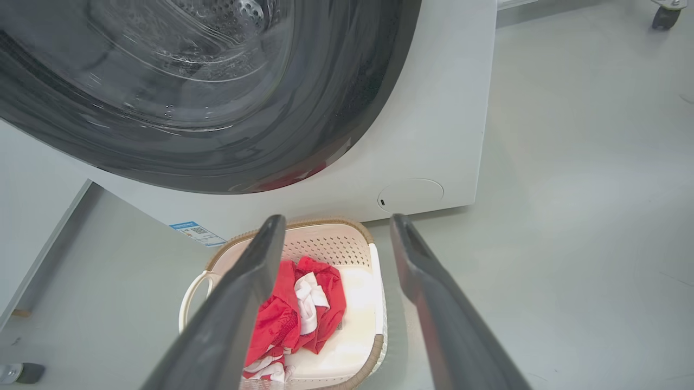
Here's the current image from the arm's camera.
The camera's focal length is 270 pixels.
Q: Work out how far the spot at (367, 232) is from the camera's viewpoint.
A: 14.3 in.
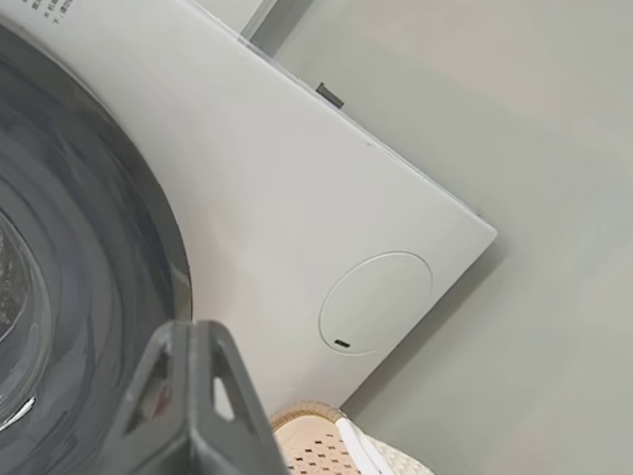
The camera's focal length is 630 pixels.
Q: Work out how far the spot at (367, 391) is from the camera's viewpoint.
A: 25.7 in.
